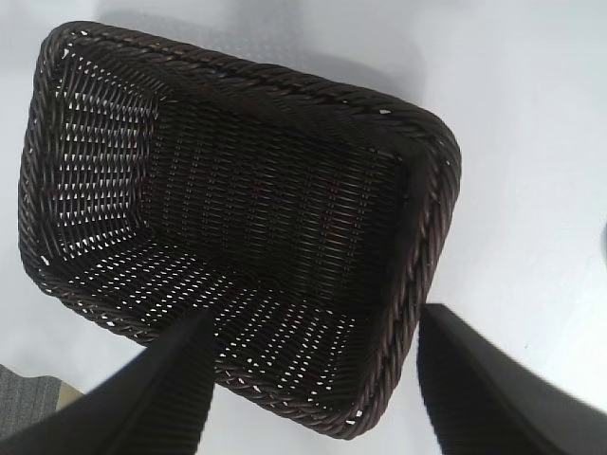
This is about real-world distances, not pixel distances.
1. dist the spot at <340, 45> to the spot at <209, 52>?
My estimate is 11.1 cm.
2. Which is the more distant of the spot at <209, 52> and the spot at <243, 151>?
The spot at <243, 151>, it's more distant.
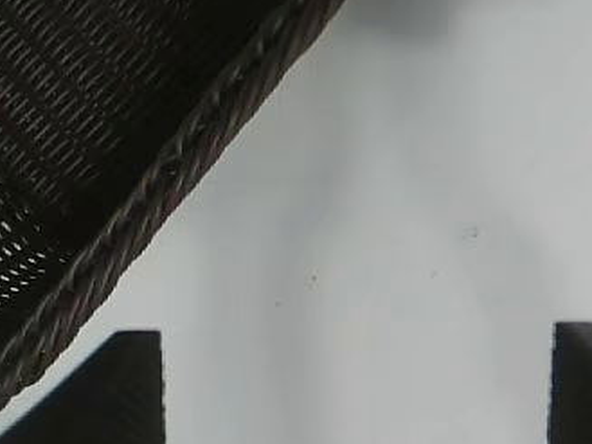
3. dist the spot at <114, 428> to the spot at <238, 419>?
My estimate is 30.7 cm.
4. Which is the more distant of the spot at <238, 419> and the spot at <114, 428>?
The spot at <238, 419>, it's more distant.
